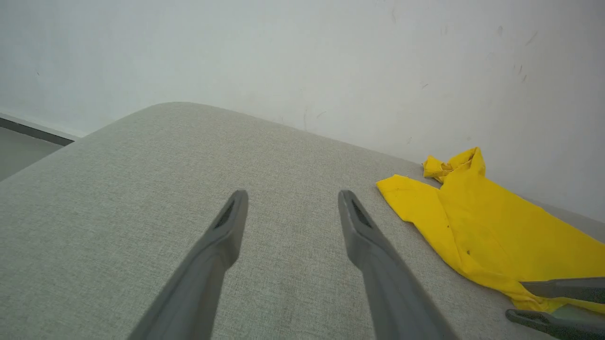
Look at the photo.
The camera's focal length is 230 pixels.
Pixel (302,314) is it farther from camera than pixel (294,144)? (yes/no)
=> no
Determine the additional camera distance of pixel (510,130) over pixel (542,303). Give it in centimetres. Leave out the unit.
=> 30
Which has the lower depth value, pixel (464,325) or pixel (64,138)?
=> pixel (464,325)
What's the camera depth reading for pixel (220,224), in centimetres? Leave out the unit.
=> 9
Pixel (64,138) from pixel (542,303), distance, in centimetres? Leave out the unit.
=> 124
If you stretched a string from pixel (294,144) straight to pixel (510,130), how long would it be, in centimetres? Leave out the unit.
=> 50
